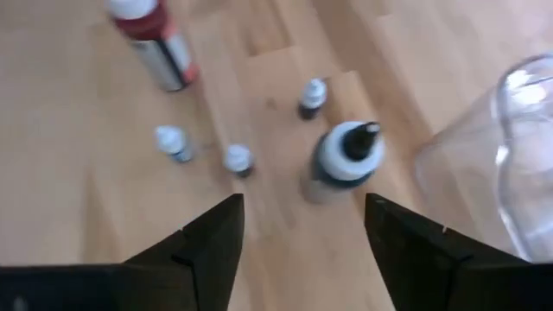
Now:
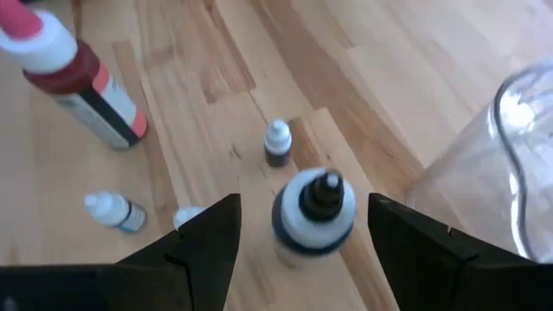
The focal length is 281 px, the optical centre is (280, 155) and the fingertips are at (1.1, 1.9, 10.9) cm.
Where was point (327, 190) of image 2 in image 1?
[367, 134]
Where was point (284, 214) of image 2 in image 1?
[324, 152]
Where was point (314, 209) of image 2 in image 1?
[352, 149]
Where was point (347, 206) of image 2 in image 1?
[376, 151]
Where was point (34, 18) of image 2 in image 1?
out of view
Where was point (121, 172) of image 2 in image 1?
[172, 110]
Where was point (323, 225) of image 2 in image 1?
[357, 162]
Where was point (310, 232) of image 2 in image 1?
[344, 167]
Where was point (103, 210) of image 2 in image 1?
[169, 140]
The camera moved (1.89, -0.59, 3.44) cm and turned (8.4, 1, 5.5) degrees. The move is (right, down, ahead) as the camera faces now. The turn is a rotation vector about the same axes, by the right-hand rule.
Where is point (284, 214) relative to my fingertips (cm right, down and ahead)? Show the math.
Match in image 1: (324, 152)
Lens distortion: small
Corrected for the turn = (324, 152) rotated by (-8.4, -1, -5.5) degrees = (321, 189)
Disparity in x = 321 - 284 = 37 px
Pixels from centre = 321 - 280 = 41 px
Depth = (focal length * move right - pixels from centre * move ahead) / disparity = (281 * 1.89 - 41 * 3.44) / 37 = (531.09 - 141.04) / 37 = 390.05 / 37 = 10.5 cm
Right of the camera = (x - centre x) * depth / focal length = (284 - 280) * 10.5 / 281 = 0.1 cm
Down from the camera = (y - centre y) * depth / focal length = (214 - 155) * 10.5 / 281 = 2.2 cm
From the fingertips = (right, down, depth) - fingertips = (0.1, 2.2, 10.5) - (1.1, 1.9, 10.9) = (-1.0, 0.3, -0.4) cm
Would the fingertips close on that exact spot? yes
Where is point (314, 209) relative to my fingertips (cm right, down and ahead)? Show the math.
Match in image 1: (352, 149)
Lens distortion: small
Corrected for the turn = (352, 149) rotated by (-8.4, -1, -5.5) degrees = (348, 184)
Disparity in x = 348 - 314 = 34 px
Pixels from centre = 348 - 280 = 68 px
Depth = (focal length * move right - pixels from centre * move ahead) / disparity = (281 * 1.89 - 68 * 3.44) / 34 = (531.09 - 233.92) / 34 = 297.17 / 34 = 8.7 cm
Right of the camera = (x - centre x) * depth / focal length = (314 - 280) * 8.7 / 281 = 1.1 cm
Down from the camera = (y - centre y) * depth / focal length = (209 - 155) * 8.7 / 281 = 1.7 cm
From the fingertips = (right, down, depth) - fingertips = (1.1, 1.7, 8.7) - (1.1, 1.9, 10.9) = (0.0, -0.2, -2.2) cm
Would the fingertips close on that exact spot? yes
